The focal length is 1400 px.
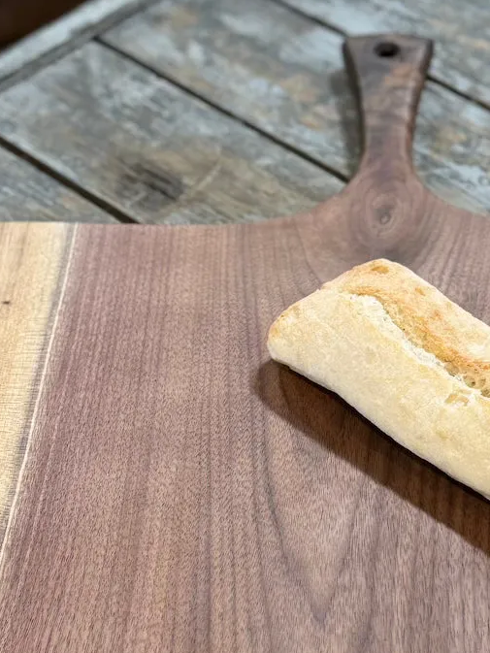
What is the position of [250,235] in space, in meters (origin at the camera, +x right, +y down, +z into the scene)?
(0.00, -0.06, 0.86)

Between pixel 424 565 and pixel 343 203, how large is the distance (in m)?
0.29

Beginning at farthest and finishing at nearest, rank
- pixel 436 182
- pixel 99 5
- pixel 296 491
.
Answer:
pixel 99 5 → pixel 436 182 → pixel 296 491

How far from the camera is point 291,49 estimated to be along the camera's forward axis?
1077mm

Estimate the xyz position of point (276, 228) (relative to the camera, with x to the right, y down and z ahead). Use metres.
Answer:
(0.02, -0.06, 0.86)

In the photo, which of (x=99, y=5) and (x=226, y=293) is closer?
(x=226, y=293)

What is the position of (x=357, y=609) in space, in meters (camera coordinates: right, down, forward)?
(0.05, 0.13, 0.64)

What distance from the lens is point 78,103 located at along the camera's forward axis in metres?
1.05

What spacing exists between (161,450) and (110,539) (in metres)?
0.06

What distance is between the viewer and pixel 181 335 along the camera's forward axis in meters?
0.79

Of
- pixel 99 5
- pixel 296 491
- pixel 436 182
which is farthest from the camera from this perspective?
pixel 99 5

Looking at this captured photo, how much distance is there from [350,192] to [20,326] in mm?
227

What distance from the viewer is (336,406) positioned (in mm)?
749

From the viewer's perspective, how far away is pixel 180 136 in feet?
3.31

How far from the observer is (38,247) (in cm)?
86

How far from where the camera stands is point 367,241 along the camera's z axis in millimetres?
850

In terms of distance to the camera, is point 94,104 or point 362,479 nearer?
point 362,479

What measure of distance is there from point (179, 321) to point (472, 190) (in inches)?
9.8

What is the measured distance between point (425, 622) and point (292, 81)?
0.52 meters

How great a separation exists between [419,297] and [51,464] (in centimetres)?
21

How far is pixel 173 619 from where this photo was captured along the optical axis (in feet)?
2.12

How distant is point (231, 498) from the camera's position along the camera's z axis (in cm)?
70
